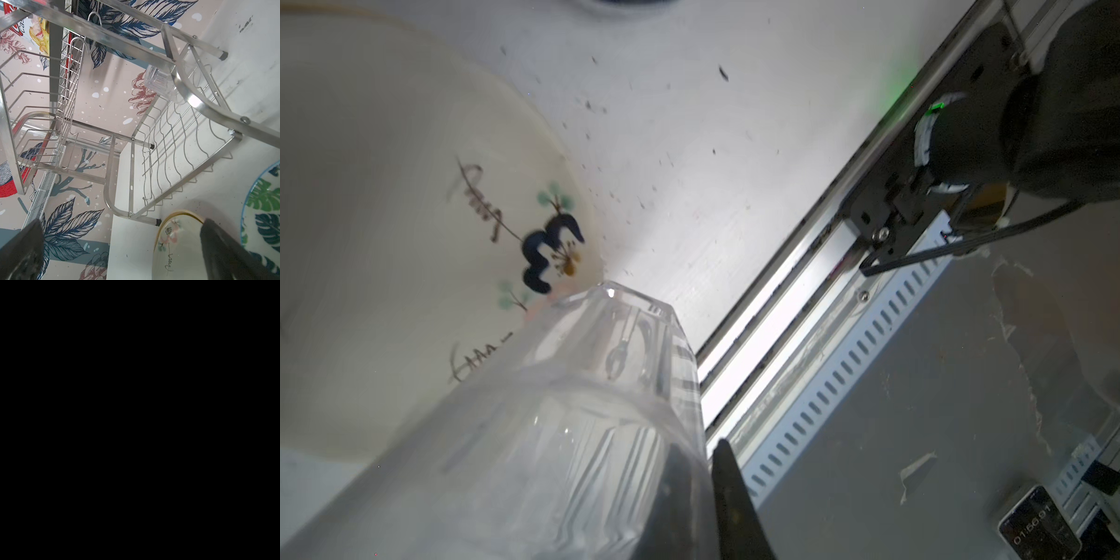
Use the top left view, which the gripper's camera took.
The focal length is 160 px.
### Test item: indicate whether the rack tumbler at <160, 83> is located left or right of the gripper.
right

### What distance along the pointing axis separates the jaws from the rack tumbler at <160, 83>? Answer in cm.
27.2

